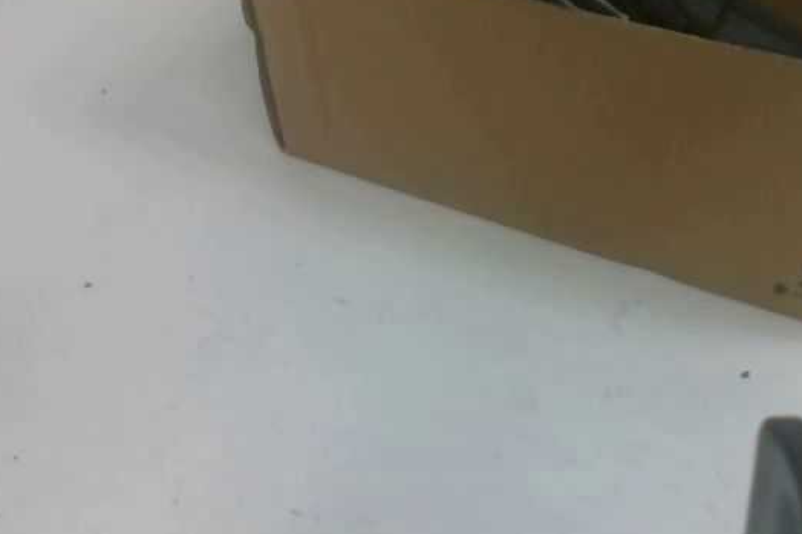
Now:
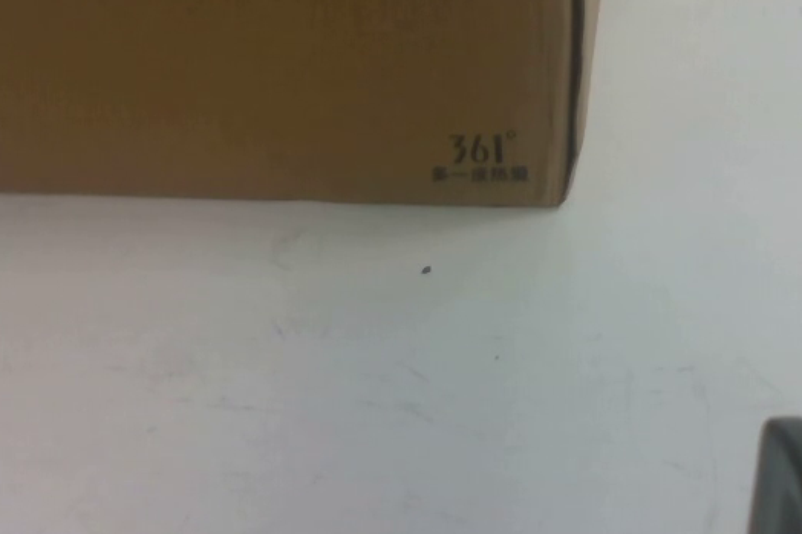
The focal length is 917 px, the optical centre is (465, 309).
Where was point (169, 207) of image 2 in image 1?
[531, 241]
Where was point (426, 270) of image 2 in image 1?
[745, 374]
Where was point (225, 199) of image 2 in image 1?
[579, 247]
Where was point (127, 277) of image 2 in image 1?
[491, 302]
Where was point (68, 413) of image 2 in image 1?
[436, 417]
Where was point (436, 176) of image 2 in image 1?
[777, 290]
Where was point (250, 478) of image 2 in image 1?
[571, 524]
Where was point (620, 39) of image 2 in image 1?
out of view
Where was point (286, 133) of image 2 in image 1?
[654, 219]
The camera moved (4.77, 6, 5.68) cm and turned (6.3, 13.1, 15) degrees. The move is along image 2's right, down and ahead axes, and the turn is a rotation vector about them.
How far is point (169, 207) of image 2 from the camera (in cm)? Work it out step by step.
In image 1: (531, 241)
Lens distortion: small
With the camera's turn undone = (531, 241) rotated by (-6.3, -13.1, -15) degrees = (315, 354)
Parallax in y = 354 - 207 = 147 px
Pixels from centre = 354 - 309 = 45 px
Depth = (focal length * move down - pixels from centre * move ahead) / parallax = (917 * 6 - 45 * 5.68) / 147 = (5502 - 255.6) / 147 = 5246.4 / 147 = 35.7 cm
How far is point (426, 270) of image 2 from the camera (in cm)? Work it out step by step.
In image 1: (745, 374)
Lens distortion: small
With the camera's turn undone = (745, 374) rotated by (-6.3, -13.1, -15) degrees = (551, 425)
Parallax in y = 425 - 270 = 155 px
Pixels from centre = 425 - 309 = 116 px
Depth = (focal length * move down - pixels from centre * move ahead) / parallax = (917 * 6 - 116 * 5.68) / 155 = (5502 - 658.88) / 155 = 4843.12 / 155 = 31.2 cm
